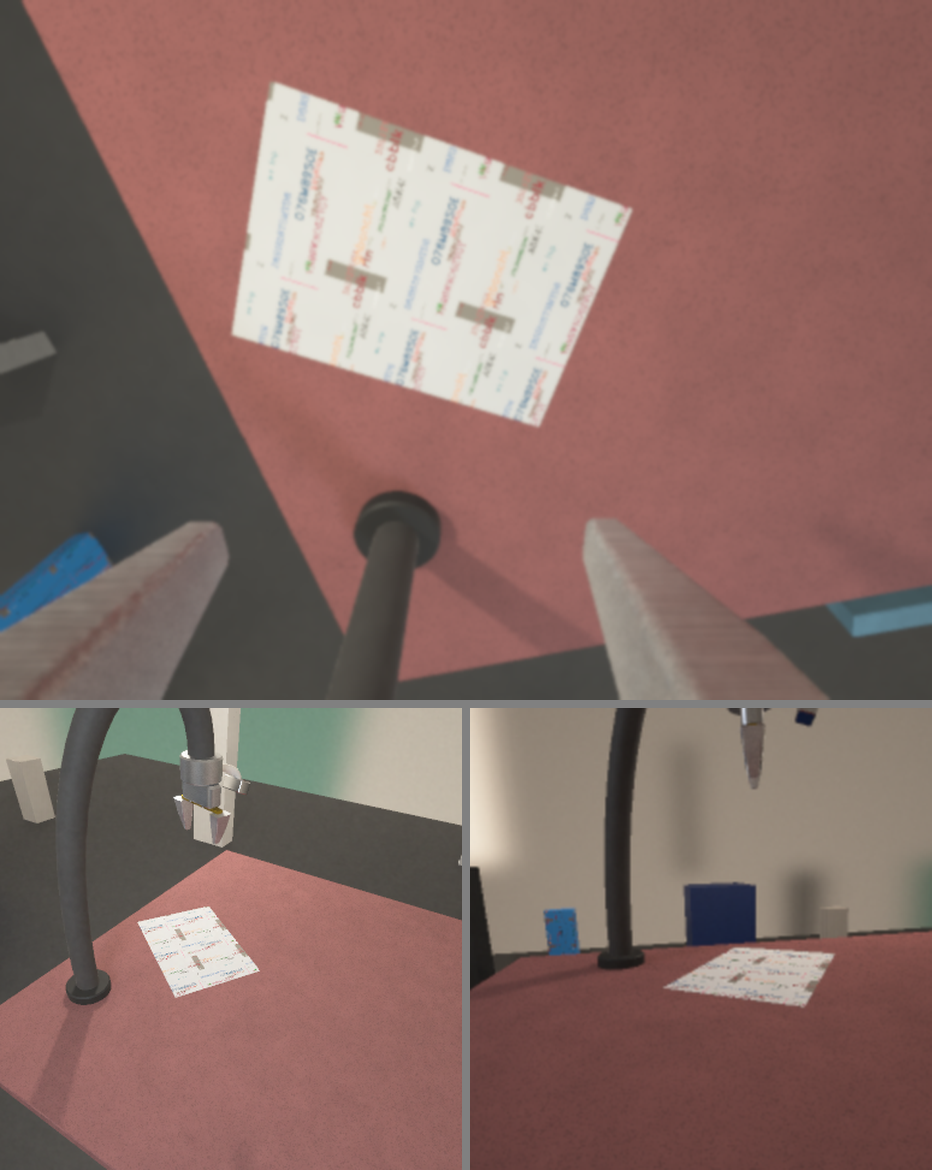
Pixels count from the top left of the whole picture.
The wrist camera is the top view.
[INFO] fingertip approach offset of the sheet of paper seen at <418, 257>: 12 inches
